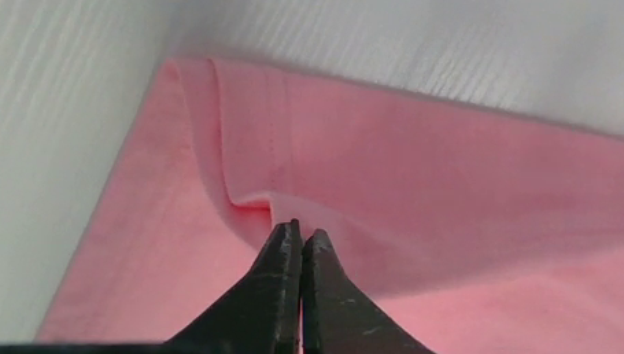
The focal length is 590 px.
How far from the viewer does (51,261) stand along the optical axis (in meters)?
0.218

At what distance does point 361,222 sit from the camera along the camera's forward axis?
22.3 centimetres

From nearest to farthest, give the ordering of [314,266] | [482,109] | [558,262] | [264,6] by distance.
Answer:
[314,266] < [264,6] < [482,109] < [558,262]

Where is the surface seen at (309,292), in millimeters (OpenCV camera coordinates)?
(-1, 20, 102)

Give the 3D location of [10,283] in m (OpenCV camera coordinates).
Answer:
(-0.113, 0.040, 0.219)

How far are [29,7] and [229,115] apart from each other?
0.072m

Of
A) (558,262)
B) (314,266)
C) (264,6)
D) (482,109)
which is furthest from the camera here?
(558,262)

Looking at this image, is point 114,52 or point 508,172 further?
point 508,172

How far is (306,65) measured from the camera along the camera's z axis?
201 millimetres

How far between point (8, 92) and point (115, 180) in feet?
0.149

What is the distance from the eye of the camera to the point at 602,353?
26.2cm

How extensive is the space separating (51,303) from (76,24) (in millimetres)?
107

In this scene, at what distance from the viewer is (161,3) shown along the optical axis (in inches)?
7.41

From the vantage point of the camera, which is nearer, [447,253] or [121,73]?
[121,73]

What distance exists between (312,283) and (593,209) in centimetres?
16.6

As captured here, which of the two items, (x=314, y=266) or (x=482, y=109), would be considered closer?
(x=314, y=266)

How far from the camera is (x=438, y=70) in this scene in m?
0.207

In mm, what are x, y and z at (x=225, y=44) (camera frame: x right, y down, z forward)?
(-29, -44, 195)

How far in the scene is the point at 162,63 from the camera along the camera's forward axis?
0.195 metres

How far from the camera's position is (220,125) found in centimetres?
20.2

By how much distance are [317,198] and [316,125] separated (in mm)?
27

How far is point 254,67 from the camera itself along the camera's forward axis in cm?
19.7

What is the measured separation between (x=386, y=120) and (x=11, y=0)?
129 millimetres
